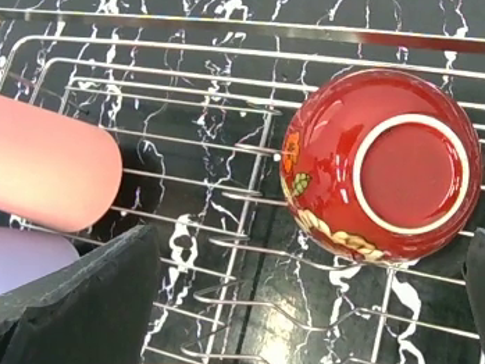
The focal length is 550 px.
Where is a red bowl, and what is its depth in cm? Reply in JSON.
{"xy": [380, 168], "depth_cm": 26.4}
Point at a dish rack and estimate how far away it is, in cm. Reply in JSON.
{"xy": [198, 96], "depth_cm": 45.1}
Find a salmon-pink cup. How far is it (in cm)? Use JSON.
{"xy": [31, 161], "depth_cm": 34.4}
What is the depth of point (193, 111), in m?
0.45
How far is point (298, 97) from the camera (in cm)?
42.4
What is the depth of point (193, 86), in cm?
45.5
